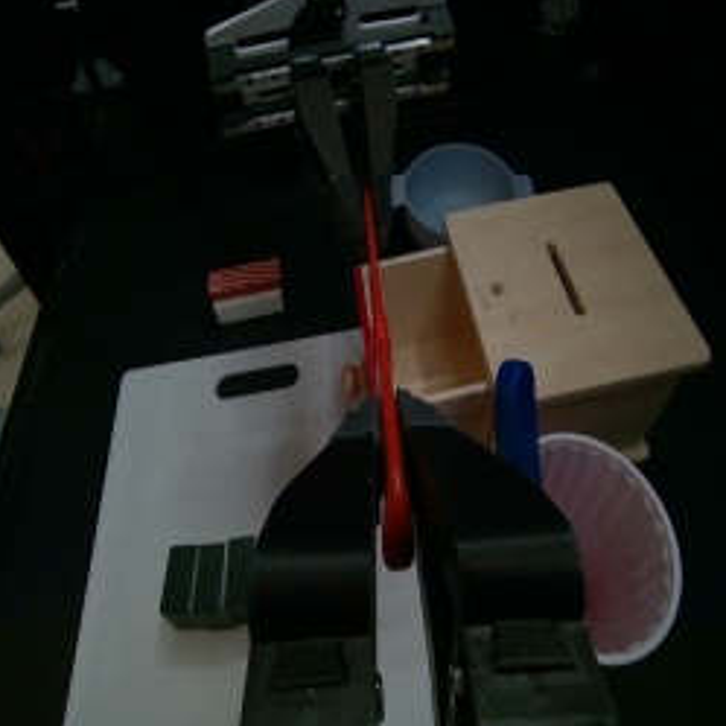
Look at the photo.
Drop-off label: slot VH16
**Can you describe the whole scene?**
Black gripper jaws hold a thin red object over a dark surface, and a second gripper is visible at the top. A white board with dark green blocks lies on the left, with a red-and-white block beyond it. On the right are a wooden box with an open drawer, a light blue bowl, and a round white-rimmed container near a blue handle.

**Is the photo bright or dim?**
The photo is dim, with a very dark background.

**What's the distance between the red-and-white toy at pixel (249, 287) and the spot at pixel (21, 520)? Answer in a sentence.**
The 3D distance between the red-and-white toy at pixel (249, 287) and the spot at pixel (21, 520) comes to 25.2 centimeters.

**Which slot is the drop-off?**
The drop-off is slot VH16.

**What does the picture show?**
A gripper holds a thin red object above a dark table with a wooden box, a white board, blocks and containers.

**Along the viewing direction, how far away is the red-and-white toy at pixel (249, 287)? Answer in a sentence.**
The estimated depth of the red-and-white toy at pixel (249, 287) from the camera is 47.5 centimeters.

